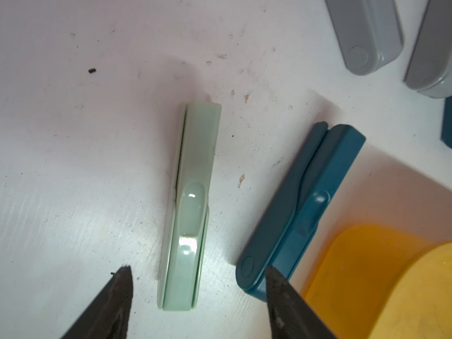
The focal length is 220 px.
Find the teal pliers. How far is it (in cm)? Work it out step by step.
Location: (300, 207)
Endpoints: (249, 294), (344, 124)
Apparent size = √((344 − 249)² + (294 − 124)²) = 195 px
Physical size ≈ 13.8 cm
Distance from the camera = focal length × physical size / apparent size = 220 × 13.8 / 195 = 15.6 cm
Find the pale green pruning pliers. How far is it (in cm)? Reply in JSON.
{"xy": [191, 207], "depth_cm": 15.3}
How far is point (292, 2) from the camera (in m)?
0.175
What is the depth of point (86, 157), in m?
0.160
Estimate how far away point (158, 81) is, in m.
0.163
